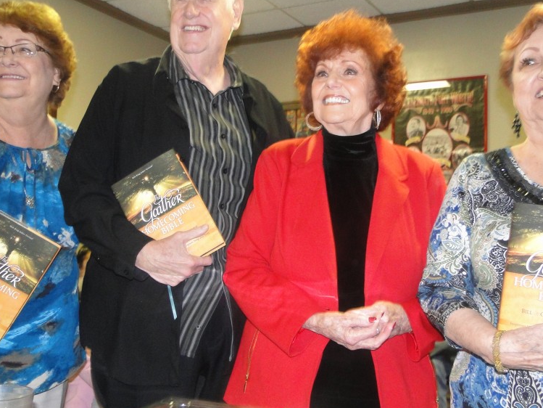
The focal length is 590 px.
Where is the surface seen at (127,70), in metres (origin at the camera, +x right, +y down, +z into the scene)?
(-0.47, -0.44, 1.92)

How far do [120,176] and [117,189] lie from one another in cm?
10

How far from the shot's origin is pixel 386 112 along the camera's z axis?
6.44ft

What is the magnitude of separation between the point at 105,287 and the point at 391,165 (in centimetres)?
96

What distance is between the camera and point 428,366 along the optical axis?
5.73ft

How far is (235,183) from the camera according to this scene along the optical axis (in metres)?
1.91

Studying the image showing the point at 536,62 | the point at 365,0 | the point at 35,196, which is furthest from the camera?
the point at 365,0

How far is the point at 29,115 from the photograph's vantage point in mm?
1934

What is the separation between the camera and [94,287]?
184 cm

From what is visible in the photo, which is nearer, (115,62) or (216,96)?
(216,96)

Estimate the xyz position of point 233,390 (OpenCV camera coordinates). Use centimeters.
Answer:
(-11, 55, 175)

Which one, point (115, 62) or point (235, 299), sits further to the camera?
point (115, 62)

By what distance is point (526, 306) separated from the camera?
1284mm

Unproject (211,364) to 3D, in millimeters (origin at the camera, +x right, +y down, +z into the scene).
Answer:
(-187, 498, 1842)

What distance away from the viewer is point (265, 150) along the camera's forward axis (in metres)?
1.91

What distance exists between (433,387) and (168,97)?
3.90 ft

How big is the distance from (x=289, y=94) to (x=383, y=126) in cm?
481

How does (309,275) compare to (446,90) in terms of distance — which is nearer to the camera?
(309,275)

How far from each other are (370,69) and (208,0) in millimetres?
596

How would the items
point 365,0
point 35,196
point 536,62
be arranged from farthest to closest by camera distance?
point 365,0, point 35,196, point 536,62

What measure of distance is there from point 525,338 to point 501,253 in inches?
9.7

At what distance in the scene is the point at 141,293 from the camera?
1750mm

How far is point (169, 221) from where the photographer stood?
1681mm
